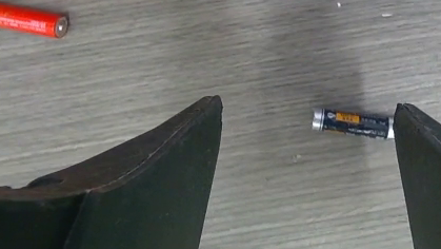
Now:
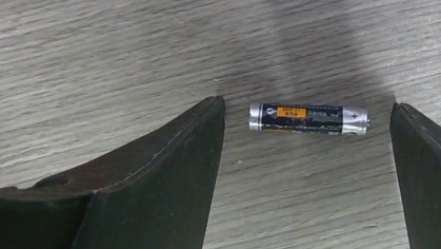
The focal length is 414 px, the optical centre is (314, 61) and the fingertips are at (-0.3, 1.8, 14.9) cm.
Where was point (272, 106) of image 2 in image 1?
[331, 111]
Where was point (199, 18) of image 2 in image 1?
[278, 35]
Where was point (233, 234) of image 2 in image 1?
[285, 218]
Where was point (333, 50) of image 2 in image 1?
[384, 70]
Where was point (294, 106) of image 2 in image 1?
[350, 113]
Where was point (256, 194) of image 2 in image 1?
[308, 185]
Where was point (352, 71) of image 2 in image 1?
[397, 88]
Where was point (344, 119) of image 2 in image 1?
[389, 127]
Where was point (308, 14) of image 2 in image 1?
[367, 39]
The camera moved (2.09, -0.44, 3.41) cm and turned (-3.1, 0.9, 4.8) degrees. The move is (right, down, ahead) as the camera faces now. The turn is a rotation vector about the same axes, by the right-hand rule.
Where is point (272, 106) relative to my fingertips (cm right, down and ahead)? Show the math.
In image 1: (331, 111)
Lens distortion: small
With the camera's turn undone = (331, 111) rotated by (3.1, -0.9, -4.8) degrees = (328, 87)
Shift in x = 328 - 272 = 56 px
Pixels from centre = 328 - 314 = 14 px
Depth = (focal length * move right - pixels from centre * move ahead) / shift = (414 * 2.09 - 14 * 3.41) / 56 = (865.26 - 47.74) / 56 = 817.52 / 56 = 14.6 cm
Right of the camera = (x - centre x) * depth / focal length = (272 - 314) * 14.6 / 414 = -1.5 cm
Down from the camera = (y - centre y) * depth / focal length = (106 - 61) * 14.6 / 414 = 1.6 cm
From the fingertips = (right, down, depth) - fingertips = (-1.5, 1.6, 14.6) - (-0.3, 1.8, 14.9) = (-1.2, -0.2, -0.3) cm
Would the fingertips close on that exact spot? yes
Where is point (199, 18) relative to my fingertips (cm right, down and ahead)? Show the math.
In image 1: (278, 35)
Lens distortion: small
With the camera's turn undone = (278, 35) rotated by (3.1, -0.9, -4.8) degrees = (268, 16)
Shift in x = 268 - 199 = 69 px
Pixels from centre = 268 - 314 = -46 px
Depth = (focal length * move right - pixels from centre * move ahead) / shift = (414 * 2.09 - (-46) * 3.41) / 69 = (865.26 - (-156.86)) / 69 = 1022.12 / 69 = 14.8 cm
Right of the camera = (x - centre x) * depth / focal length = (199 - 314) * 14.8 / 414 = -4.1 cm
Down from the camera = (y - centre y) * depth / focal length = (18 - 61) * 14.8 / 414 = -1.5 cm
From the fingertips = (right, down, depth) - fingertips = (-4.1, -1.5, 14.8) - (-0.3, 1.8, 14.9) = (-3.8, -3.3, -0.1) cm
Would the fingertips close on that exact spot? no
